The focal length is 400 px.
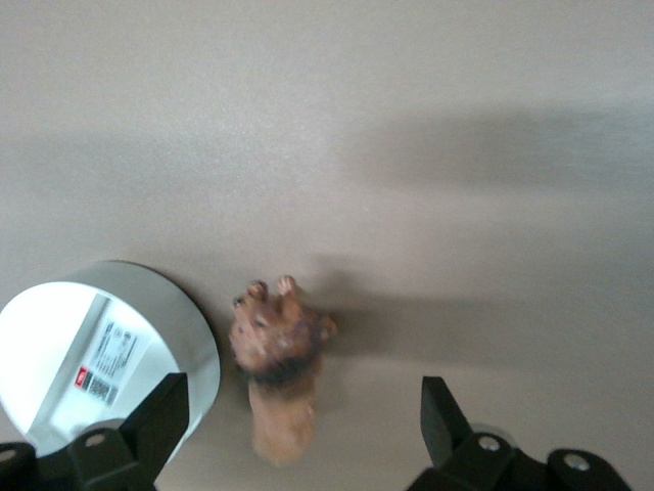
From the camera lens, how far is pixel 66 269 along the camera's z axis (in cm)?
23.1

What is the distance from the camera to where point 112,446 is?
0.336 ft

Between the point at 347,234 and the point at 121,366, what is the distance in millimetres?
134

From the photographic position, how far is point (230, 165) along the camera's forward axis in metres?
0.199

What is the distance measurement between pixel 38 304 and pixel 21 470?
0.125 m

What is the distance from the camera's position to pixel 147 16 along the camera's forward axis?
0.615 feet

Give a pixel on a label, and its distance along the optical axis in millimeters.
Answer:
(103, 358), 206 millimeters

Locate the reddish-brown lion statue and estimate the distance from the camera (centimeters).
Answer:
(277, 369), 14.2 centimeters

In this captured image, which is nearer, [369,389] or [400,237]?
[400,237]

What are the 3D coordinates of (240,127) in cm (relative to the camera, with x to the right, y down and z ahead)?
(-4.4, -6.0, 19.3)

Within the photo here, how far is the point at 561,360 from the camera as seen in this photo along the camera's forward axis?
0.635ft

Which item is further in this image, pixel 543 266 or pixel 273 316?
pixel 543 266

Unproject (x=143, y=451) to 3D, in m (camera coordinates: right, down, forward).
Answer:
(-0.055, 0.059, 0.116)

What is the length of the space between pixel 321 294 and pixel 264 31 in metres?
0.128

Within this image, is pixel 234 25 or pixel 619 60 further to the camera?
pixel 234 25

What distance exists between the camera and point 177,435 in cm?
14.1

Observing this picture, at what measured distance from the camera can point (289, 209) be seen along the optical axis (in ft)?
0.652

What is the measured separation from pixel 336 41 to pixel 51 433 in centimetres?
25.5

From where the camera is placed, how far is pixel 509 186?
17.8cm
